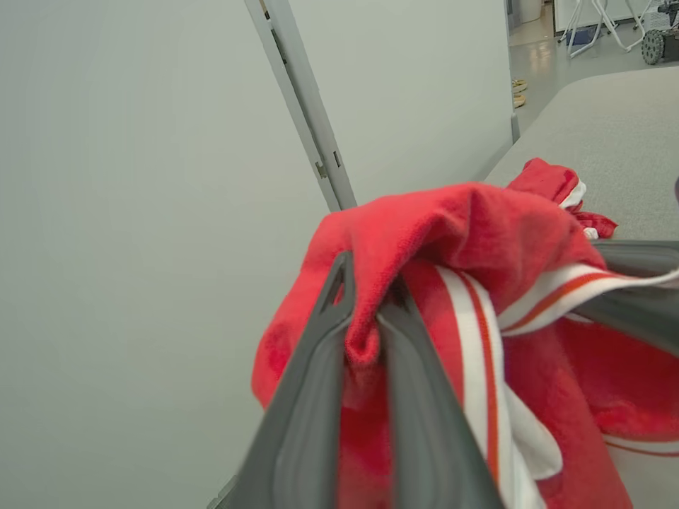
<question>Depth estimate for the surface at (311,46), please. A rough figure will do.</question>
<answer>Close to 668 mm.</answer>
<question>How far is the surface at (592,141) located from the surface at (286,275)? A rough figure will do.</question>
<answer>They're about 691 mm apart.</answer>
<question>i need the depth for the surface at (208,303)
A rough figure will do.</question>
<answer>Somewhere near 611 mm.</answer>
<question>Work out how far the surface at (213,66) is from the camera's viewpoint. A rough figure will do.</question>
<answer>The surface at (213,66) sits about 550 mm away.</answer>
